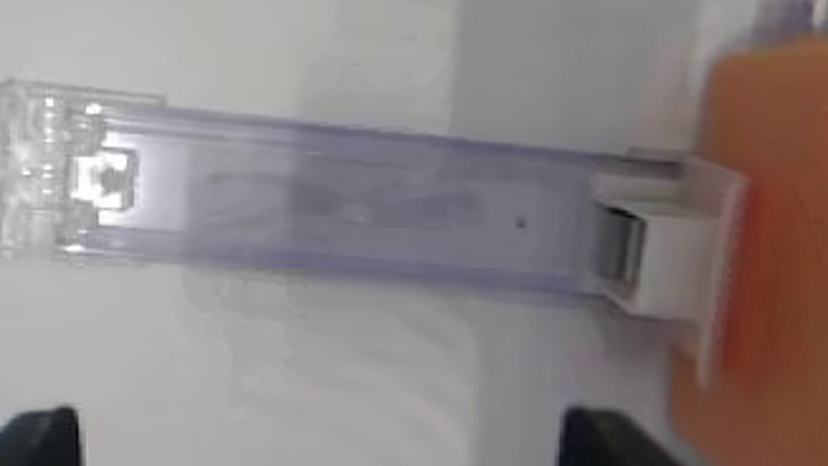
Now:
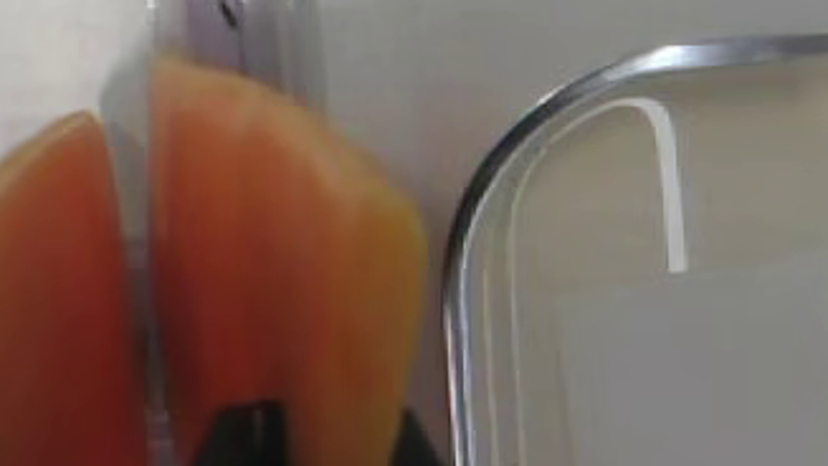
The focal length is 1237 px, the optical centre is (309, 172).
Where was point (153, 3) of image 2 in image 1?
[756, 2]
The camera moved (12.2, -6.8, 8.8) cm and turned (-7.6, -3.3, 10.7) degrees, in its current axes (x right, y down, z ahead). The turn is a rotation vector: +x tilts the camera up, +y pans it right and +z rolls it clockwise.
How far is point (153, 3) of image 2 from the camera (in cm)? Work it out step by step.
In image 1: (756, 2)
Lens distortion: small
Corrected for the turn = (756, 2) rotated by (7.6, 3.3, -10.7) degrees = (796, -267)
Parallax in x = 796 - 153 = 643 px
Pixels from centre = 796 - 309 = 487 px
Depth = (focal length * move right - pixels from centre * move ahead) / parallax = (1237 * 12.2 - 487 * 8.8) / 643 = (15091.4 - 4285.6) / 643 = 10805.8 / 643 = 16.8 cm
